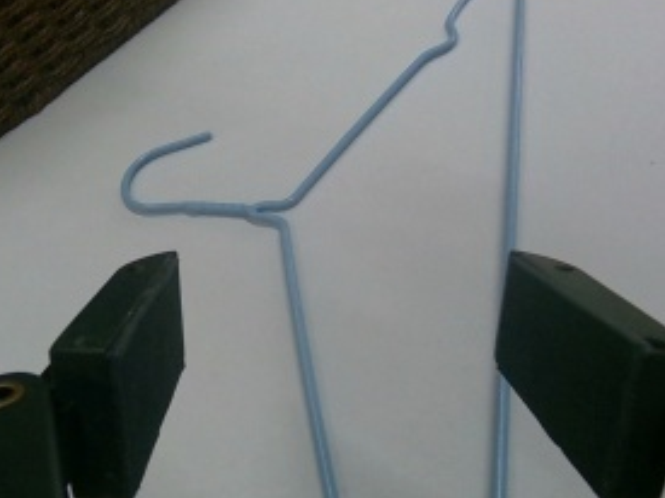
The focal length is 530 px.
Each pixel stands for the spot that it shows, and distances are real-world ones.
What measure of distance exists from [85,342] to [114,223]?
219mm

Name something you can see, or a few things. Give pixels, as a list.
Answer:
- flat hanger (293, 291)

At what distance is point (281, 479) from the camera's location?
18.1 cm

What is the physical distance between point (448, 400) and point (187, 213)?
0.504ft

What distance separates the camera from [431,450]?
180 millimetres

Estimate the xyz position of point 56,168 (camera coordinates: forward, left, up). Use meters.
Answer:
(0.301, 0.164, 0.048)

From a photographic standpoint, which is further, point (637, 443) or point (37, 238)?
point (37, 238)

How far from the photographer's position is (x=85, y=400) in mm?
65

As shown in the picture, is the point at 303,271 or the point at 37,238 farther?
the point at 37,238

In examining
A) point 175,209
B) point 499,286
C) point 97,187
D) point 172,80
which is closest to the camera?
point 499,286

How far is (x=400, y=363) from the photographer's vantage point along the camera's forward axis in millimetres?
200

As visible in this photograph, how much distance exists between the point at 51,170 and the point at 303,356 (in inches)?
7.94

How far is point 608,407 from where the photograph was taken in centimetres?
7.5

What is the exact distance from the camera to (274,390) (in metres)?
0.201

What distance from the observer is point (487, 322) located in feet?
0.674

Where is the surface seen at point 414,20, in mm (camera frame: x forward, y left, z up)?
(331, -50, 140)

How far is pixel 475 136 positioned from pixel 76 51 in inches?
10.48

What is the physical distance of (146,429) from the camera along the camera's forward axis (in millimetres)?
74
